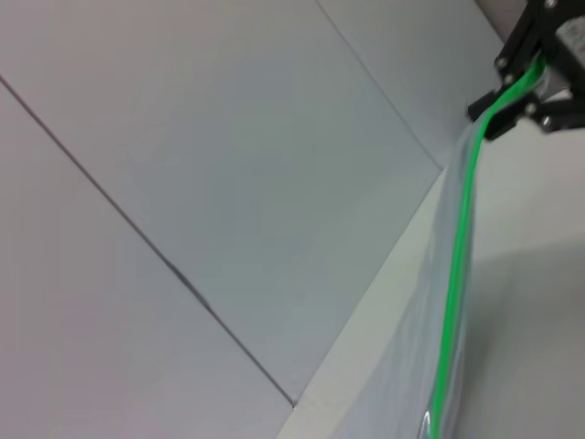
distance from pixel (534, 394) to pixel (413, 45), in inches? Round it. Approximately 19 in.
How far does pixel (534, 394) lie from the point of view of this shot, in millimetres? About 419 mm from the camera.
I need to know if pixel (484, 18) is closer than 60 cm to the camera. No.
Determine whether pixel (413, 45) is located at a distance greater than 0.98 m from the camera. No.
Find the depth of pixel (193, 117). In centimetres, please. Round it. Pixel (193, 117) sits about 52 cm away.
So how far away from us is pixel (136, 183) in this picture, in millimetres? Roughly 479 mm from the viewpoint.
